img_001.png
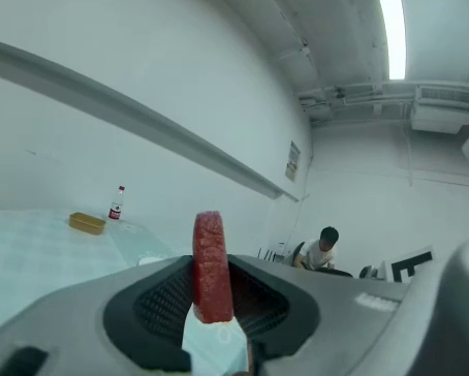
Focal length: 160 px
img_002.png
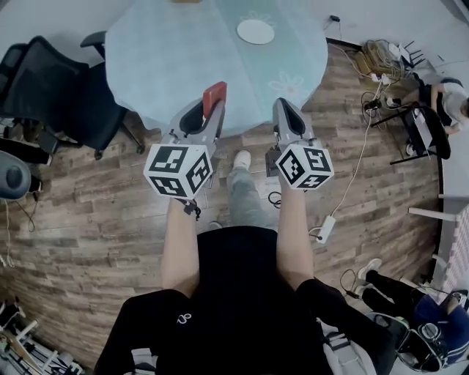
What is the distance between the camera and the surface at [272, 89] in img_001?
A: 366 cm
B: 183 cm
B
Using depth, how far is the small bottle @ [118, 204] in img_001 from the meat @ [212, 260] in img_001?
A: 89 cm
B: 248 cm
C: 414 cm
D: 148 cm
A
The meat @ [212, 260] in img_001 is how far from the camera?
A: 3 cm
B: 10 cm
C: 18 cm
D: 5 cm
B
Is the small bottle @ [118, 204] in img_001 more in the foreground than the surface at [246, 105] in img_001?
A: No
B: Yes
B
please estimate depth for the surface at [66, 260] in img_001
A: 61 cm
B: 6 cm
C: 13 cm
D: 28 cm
D
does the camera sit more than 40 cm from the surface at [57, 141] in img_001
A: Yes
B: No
A
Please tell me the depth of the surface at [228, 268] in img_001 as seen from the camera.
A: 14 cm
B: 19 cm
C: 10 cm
C
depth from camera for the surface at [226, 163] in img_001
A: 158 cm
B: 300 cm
A
